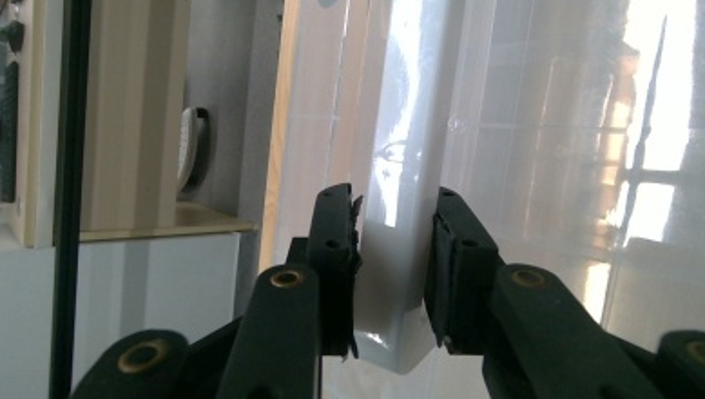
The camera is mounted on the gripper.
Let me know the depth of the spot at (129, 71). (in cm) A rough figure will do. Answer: 122
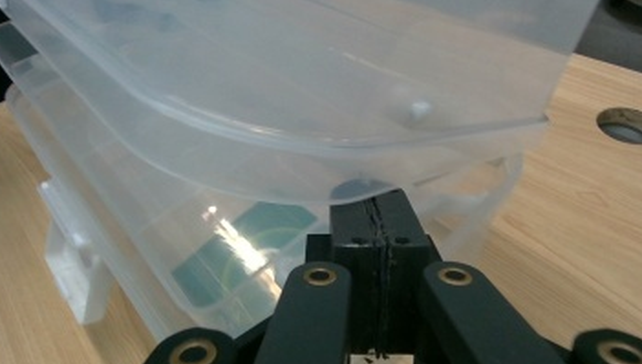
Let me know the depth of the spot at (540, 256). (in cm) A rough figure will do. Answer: 26
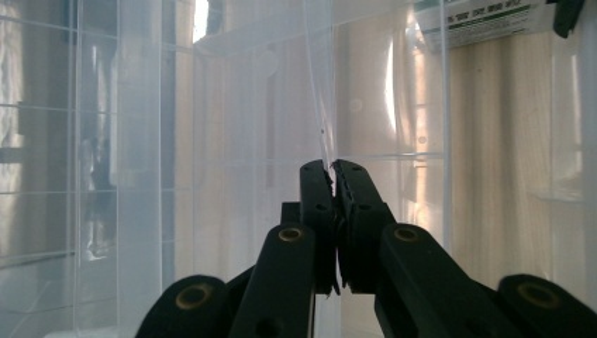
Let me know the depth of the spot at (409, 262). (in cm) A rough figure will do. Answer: 6
